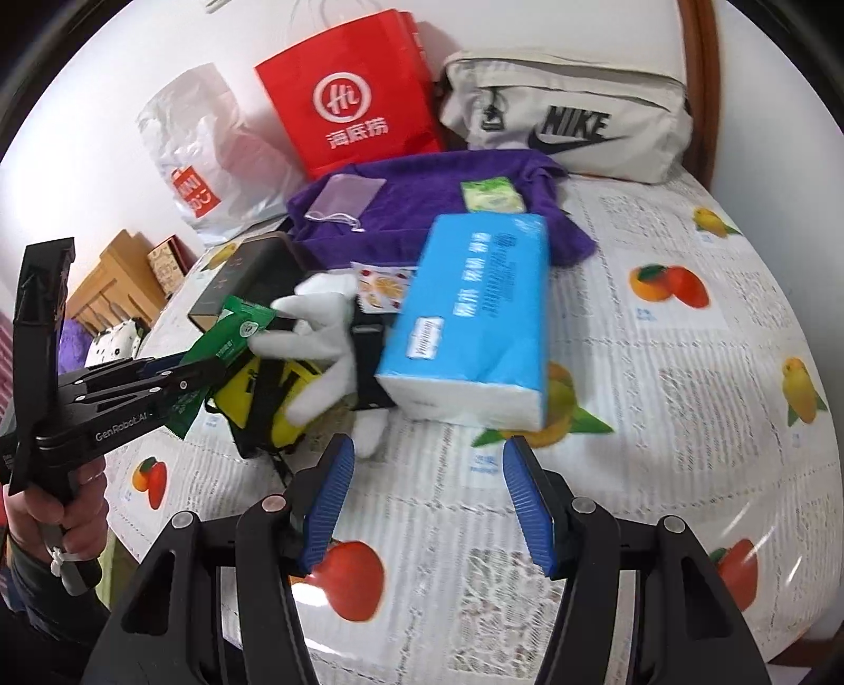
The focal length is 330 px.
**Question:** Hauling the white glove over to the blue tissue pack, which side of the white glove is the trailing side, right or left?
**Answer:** Left

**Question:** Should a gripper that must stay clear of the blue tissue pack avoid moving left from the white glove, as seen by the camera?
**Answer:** No

